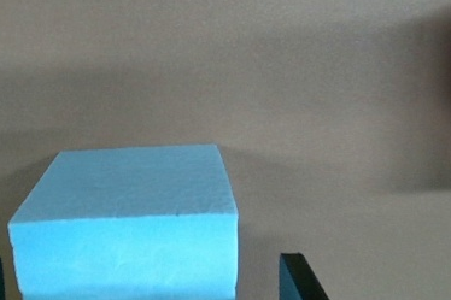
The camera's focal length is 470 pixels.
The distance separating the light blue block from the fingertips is 0.051 metres.
